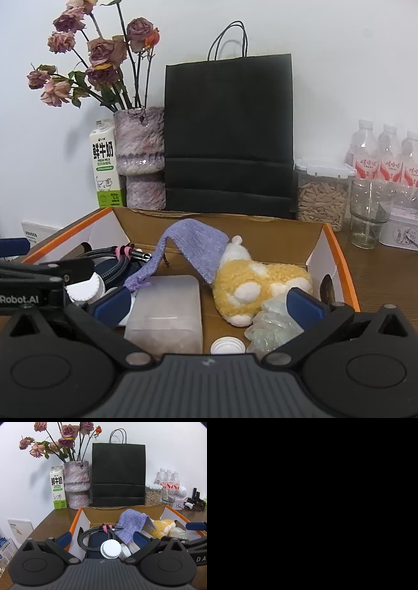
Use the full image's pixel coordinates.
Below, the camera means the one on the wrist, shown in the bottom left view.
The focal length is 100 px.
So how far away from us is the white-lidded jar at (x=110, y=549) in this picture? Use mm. Roughly 169 mm.
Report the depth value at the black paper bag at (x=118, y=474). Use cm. 42.1 cm from the camera.
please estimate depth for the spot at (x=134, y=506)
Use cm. That's 32.3 cm.
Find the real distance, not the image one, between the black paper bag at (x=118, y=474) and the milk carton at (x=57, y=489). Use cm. About 31.3 cm, straight-line.
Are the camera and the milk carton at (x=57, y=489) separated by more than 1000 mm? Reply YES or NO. NO
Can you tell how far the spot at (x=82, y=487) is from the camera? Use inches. The spot at (x=82, y=487) sits about 17.1 in away.
